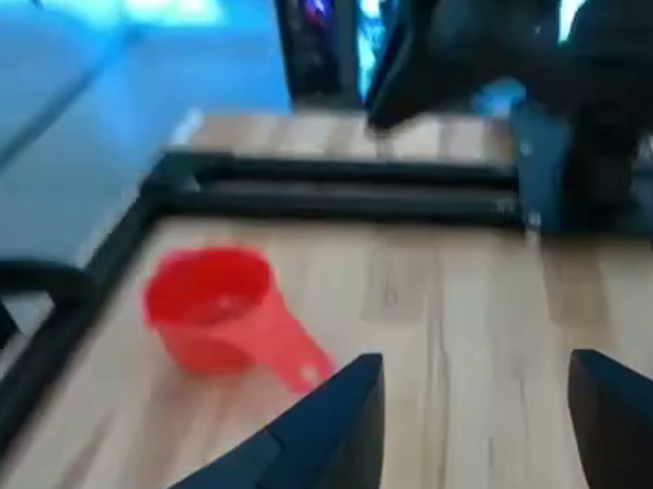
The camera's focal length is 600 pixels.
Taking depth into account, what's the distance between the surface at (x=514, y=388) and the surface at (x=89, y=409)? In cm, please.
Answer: 26.0 centimetres
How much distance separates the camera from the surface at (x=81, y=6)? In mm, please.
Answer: 3685 millimetres
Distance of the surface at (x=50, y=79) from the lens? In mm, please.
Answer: 2980 millimetres
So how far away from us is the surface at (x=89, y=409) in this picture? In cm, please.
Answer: 37.9 centimetres
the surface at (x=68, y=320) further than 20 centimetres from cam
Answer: yes
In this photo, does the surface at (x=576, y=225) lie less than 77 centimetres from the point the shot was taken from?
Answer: yes
